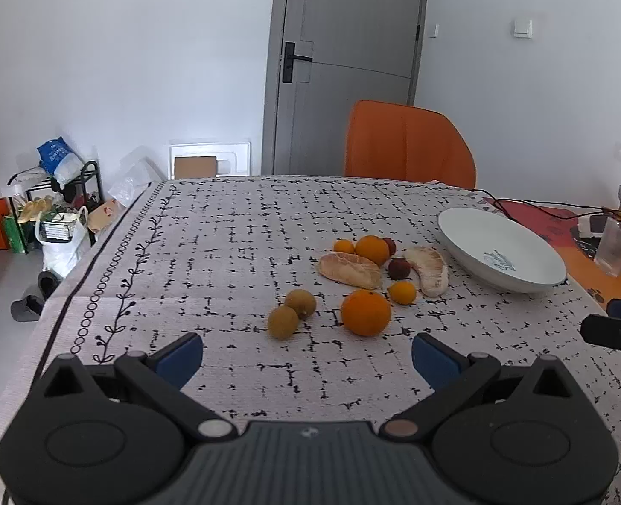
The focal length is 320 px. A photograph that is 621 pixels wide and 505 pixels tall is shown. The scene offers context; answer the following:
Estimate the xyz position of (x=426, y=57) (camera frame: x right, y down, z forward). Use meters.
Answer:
(0.680, -1.149, 1.518)

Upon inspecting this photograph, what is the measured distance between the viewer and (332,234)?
0.41 metres

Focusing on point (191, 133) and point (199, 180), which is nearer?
point (199, 180)

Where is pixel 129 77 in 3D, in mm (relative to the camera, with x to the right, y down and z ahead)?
(-995, -973, 1344)

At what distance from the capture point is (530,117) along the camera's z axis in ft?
2.97

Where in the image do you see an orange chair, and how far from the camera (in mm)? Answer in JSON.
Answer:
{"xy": [406, 145], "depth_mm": 920}

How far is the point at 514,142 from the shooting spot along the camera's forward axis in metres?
1.01

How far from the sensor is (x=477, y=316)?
0.30 meters

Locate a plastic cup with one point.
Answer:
[615, 248]

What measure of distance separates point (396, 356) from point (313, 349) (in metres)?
0.07

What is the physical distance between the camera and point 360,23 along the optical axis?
1.44 metres

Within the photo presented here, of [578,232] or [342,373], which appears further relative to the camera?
[578,232]

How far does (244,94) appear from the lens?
1560 mm

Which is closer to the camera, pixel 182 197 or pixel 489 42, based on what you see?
pixel 182 197

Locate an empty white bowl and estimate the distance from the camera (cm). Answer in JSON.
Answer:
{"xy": [500, 248], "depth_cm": 42.9}

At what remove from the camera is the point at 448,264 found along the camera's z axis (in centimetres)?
38.4

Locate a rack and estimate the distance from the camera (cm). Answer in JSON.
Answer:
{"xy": [99, 182], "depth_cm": 158.2}

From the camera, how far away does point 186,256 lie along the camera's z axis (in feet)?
1.12

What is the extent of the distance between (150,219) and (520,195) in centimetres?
122.2

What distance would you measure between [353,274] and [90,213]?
168.5 cm

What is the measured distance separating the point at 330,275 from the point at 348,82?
1.63 meters
